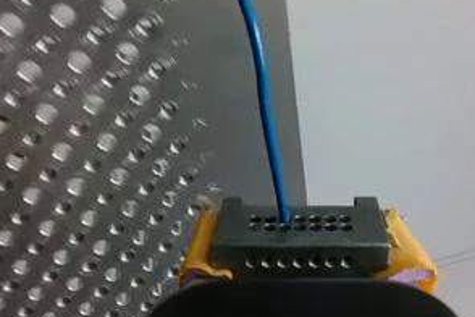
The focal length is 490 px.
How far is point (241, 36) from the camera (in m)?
0.218
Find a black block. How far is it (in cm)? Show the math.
Position in the image: (302, 233)
Endpoints: (214, 237), (388, 237)
Span in pixels = 388 - 214 = 174 px
Physical span ~ 3.9 cm
Distance = focal length * physical span / span in pixels = 490 * 3.9 / 174 = 11.0 cm
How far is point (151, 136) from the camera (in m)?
0.231
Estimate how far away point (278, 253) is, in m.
0.107
